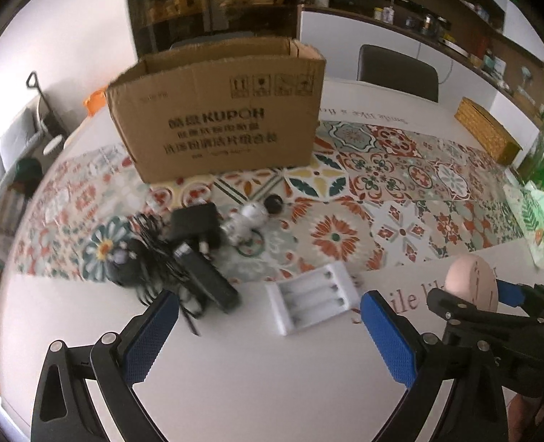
**Question:** Estimate depth: the small white camera-like gadget at [248, 218]. (Unit: cm) Just the number.
**Answer:** 21.7

**Question:** Camera distance of the white battery charger at [313, 301] (cm)? Just the number.
**Answer:** 18.6

**Question:** Tell me the distance from the viewpoint to the black lens at [273, 203]. (Unit: cm) Just the number.
**Answer:** 24.7

**Question:** Need the farther of point [182, 360] and the open cardboard box at [218, 110] from the camera.
**Answer:** open cardboard box at [218, 110]

